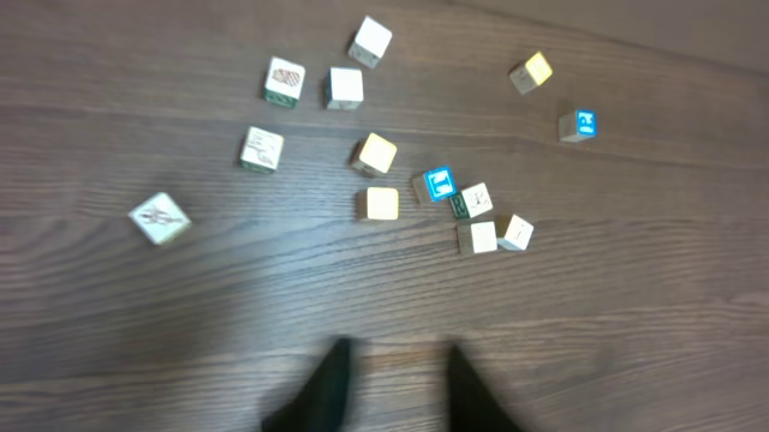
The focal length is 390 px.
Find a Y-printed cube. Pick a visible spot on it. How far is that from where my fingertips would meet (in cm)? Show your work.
Where the fingertips would meet: pixel (382, 354), depth ≈ 9.5 cm
Y-printed cube: pixel (159, 216), depth ≈ 30.0 cm
Forward = object depth − fingertip depth = 30.0 − 9.5 = 20.5 cm
Right of the fingertips ≈ -17.5 cm
Down from the fingertips ≈ -3.4 cm
Total distance = √(forward² + right² + down²) = √(20.5² + (-17.5)² + (-3.4)²) = 27.2 cm
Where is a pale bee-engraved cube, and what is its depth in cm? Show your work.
Location: (513, 228)
Opposite edges: (514, 215), (514, 250)
Size in the image = 250 − 215 = 35 px
Physical size ≈ 3.8 cm
Depth = focal length × physical size / size in the image = 390 × 3.8 / 35 = 42.3 cm
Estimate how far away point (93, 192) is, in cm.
31.1
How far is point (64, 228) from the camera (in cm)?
30.3
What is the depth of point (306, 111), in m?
0.381
